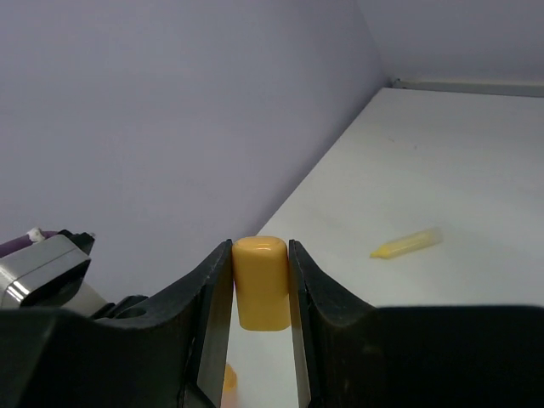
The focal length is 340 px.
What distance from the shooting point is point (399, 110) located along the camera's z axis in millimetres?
672

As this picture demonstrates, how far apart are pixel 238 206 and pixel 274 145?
5.51 inches

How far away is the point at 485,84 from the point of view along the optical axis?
583 millimetres

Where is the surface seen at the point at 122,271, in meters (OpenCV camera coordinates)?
(-0.271, 0.117, 0.599)

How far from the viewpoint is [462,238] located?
1.446 ft

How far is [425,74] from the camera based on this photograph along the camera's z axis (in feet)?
2.218

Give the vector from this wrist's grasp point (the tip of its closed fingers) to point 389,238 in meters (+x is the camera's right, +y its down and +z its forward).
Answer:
(0.180, 0.029, 0.356)

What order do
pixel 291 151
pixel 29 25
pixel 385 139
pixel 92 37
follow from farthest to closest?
1. pixel 291 151
2. pixel 385 139
3. pixel 92 37
4. pixel 29 25

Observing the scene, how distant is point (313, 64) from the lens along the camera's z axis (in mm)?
657

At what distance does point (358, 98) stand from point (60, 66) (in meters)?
0.558

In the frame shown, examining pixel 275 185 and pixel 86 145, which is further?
pixel 275 185

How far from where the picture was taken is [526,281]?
369mm

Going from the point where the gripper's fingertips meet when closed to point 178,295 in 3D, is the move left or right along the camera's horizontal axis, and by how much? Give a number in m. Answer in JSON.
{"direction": "left", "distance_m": 0.020}

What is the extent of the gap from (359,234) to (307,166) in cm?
23.8

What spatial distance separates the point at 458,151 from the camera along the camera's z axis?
0.527 m

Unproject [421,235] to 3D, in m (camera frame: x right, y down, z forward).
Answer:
(0.210, 0.042, 0.477)

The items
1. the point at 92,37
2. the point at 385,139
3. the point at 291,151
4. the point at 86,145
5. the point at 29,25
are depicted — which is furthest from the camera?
the point at 291,151

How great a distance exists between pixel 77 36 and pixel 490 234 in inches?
24.00

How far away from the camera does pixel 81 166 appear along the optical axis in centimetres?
51.1

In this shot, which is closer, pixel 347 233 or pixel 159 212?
pixel 347 233

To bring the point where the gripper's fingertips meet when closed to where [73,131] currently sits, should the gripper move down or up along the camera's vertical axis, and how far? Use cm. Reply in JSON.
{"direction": "up", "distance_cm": 13.0}

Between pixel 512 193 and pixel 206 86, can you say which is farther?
pixel 206 86

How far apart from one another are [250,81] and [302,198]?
244 millimetres

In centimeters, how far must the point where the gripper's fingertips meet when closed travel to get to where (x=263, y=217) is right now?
56.6

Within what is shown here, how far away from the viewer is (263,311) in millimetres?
144

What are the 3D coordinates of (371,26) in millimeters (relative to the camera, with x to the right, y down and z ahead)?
(198, -365, 676)

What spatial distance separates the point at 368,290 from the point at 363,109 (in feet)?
1.460
